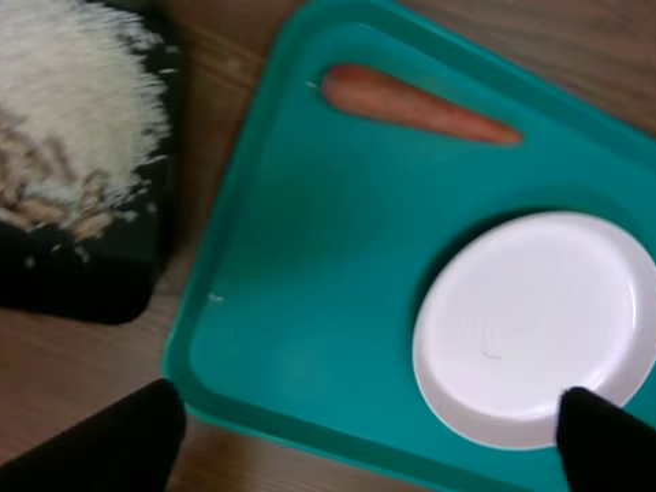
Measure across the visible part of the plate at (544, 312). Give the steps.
True span ~ 19.4 cm
Edges: (422, 391), (655, 264)
Apparent span = sqrt((655 - 422)**2 + (391 - 264)**2) = 265 px
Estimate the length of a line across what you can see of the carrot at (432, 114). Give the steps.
True span ~ 12.5 cm
Edges: (324, 78), (517, 143)
Apparent span = sqrt((517 - 324)**2 + (143 - 78)**2) = 204 px
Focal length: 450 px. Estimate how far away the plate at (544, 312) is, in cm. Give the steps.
Distance from the camera = focal length * true span / apparent span = 450 * 19.4 / 265 = 32.9 cm
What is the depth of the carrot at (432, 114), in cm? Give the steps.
Distance from the camera = focal length * true span / apparent span = 450 * 12.5 / 204 = 27.6 cm
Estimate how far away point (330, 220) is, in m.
0.298
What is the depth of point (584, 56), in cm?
28.2
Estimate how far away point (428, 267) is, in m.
0.314
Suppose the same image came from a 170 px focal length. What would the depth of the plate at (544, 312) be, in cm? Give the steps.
Distance from the camera = focal length * true span / apparent span = 170 * 19.4 / 265 = 12.4 cm
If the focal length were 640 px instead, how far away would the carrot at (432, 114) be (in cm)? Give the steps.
Distance from the camera = focal length * true span / apparent span = 640 * 12.5 / 204 = 39.2 cm
